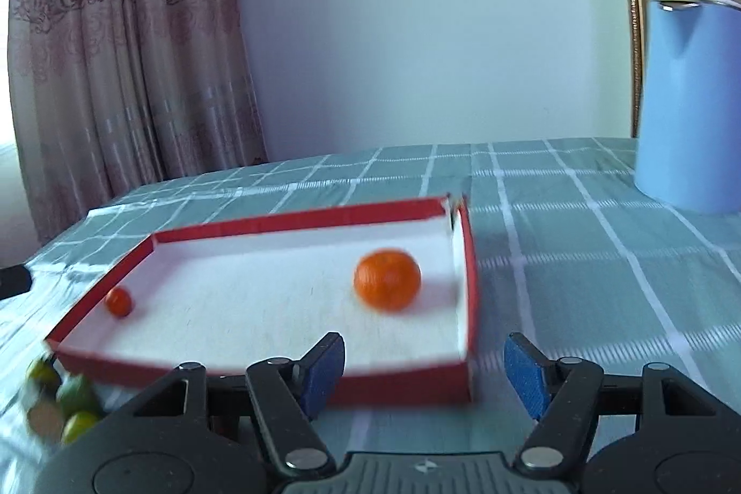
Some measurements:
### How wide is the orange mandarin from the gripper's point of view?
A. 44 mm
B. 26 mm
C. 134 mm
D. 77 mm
A. 44 mm

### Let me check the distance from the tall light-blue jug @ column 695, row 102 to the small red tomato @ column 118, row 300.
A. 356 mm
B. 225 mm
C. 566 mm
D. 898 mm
C. 566 mm

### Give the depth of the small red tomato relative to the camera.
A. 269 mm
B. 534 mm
A. 269 mm

